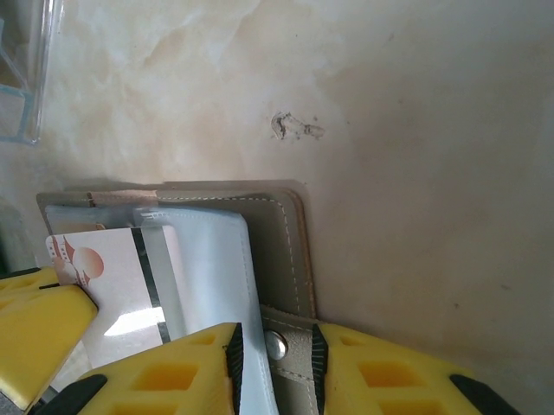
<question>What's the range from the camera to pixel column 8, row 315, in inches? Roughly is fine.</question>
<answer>about 5 in</answer>
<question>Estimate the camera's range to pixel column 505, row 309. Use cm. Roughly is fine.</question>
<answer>about 7 cm</answer>
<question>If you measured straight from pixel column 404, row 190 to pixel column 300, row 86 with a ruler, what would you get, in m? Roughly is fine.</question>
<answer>about 0.03 m</answer>
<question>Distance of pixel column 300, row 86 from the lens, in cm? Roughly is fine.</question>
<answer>about 8 cm</answer>
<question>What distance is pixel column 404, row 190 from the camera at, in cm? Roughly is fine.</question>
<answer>about 7 cm</answer>
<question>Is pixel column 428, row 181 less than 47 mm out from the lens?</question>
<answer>no</answer>
